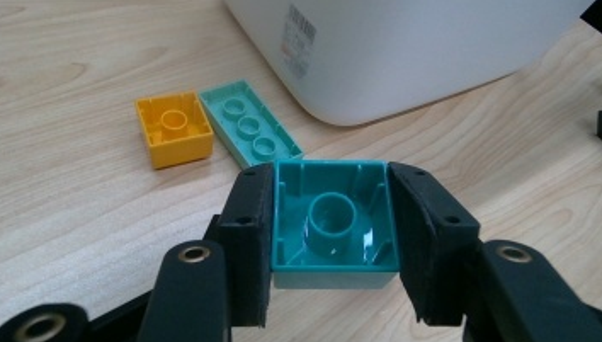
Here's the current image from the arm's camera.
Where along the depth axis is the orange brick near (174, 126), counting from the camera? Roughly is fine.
about 19cm
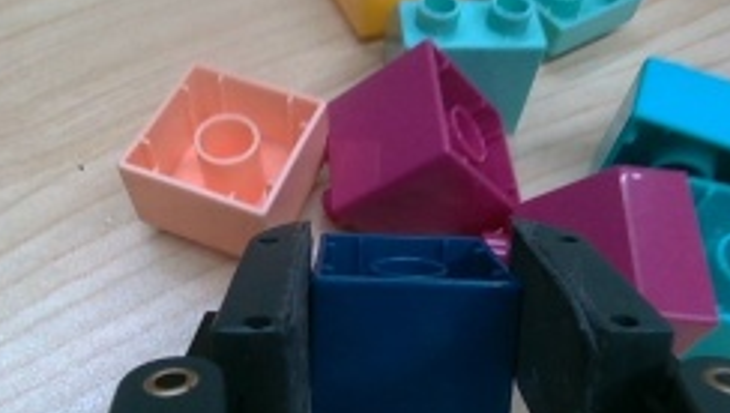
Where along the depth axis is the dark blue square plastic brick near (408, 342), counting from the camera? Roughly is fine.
about 9cm
